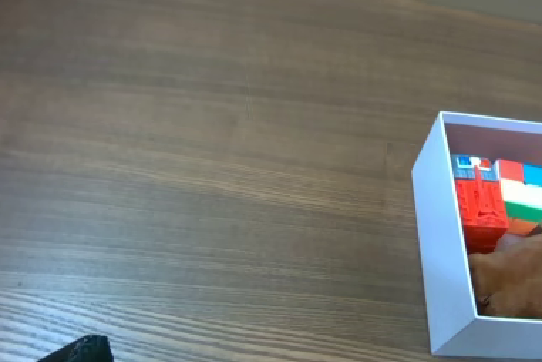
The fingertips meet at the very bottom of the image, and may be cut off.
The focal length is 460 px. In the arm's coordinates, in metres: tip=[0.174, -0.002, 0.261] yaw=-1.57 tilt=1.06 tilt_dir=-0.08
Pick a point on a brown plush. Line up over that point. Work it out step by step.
Brown plush: pixel (537, 280)
Going straight down, the gripper lands: below the picture
Offset right in the picture ~ 0.186 m
Offset up in the picture ~ 0.122 m
Picture right, in the arm's axes = (cos(yaw), sin(yaw)) = (cos(-1.57), sin(-1.57)) = (0.001, -1.000)
Picture up, in the arm's axes = (-sin(yaw), cos(yaw)) = (1.000, 0.001)
Move = offset right * picture right + offset up * picture up = 0.186 * (0.001, -1.000) + 0.122 * (1.000, 0.001) = (0.122, -0.186) m
Target = tip + move = (0.174, -0.002) + (0.122, -0.186) = (0.296, -0.188) m
Distance to move = sqrt(0.122**2 + (-0.186)**2) = 0.222 m
Lined up before the move (within 0.02 m)? 0.222 >= 0.02, so no
